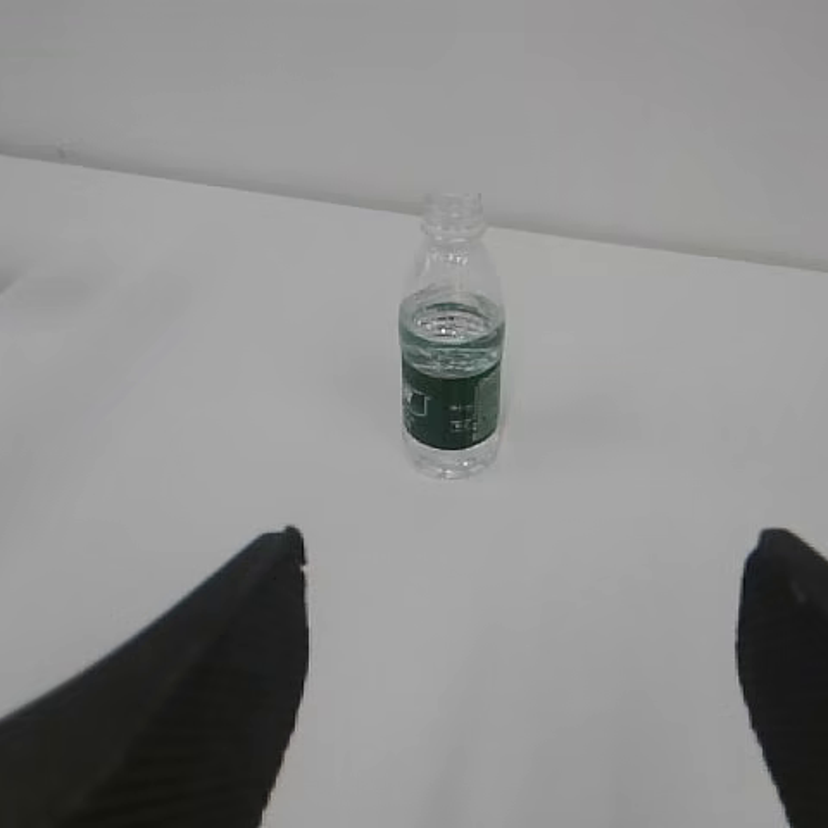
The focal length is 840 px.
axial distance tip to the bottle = 12.8 inches
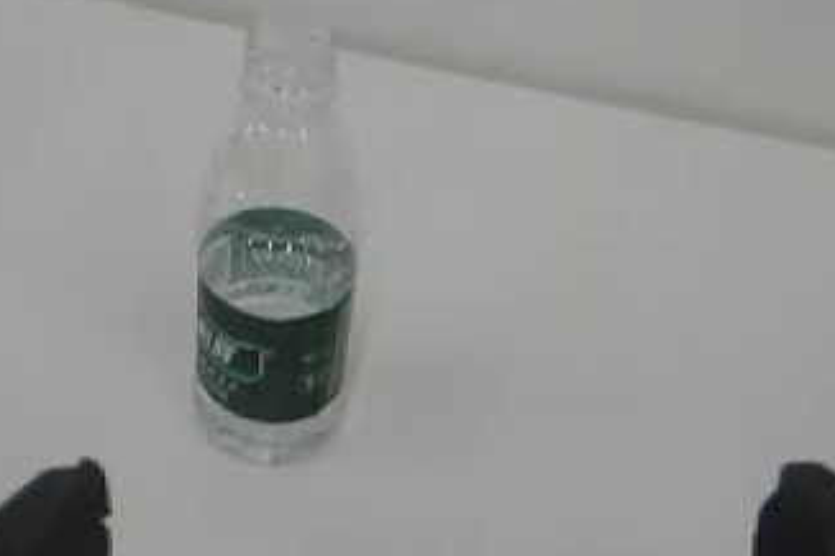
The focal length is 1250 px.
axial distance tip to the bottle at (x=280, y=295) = 11.5 inches
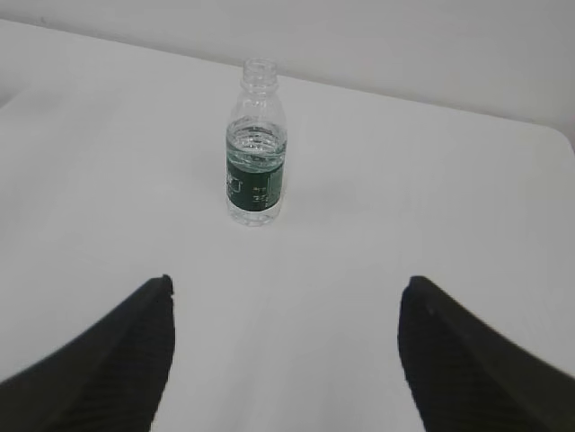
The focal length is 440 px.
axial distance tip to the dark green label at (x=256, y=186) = 11.8 inches
